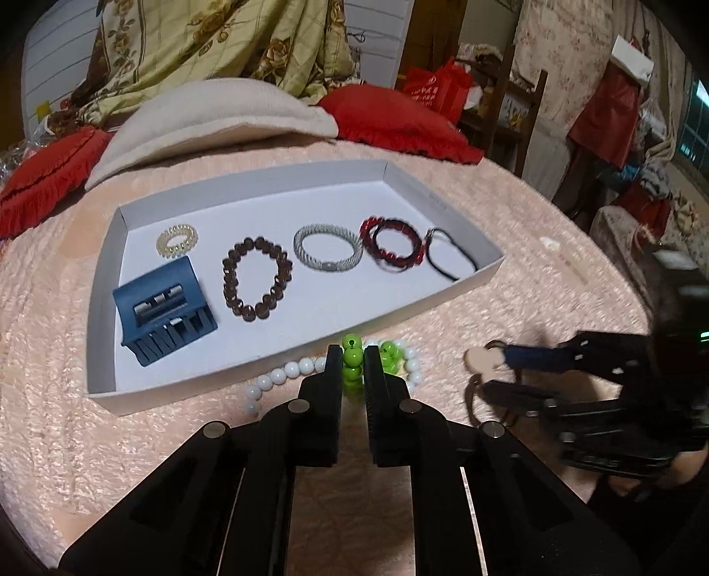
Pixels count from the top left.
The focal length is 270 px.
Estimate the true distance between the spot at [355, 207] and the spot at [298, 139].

About 23.2 cm.

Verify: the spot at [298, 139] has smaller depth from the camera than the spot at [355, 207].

No

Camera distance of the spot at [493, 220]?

Close to 34.1 cm.

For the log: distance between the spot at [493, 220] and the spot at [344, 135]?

Estimated: 30.8 cm.

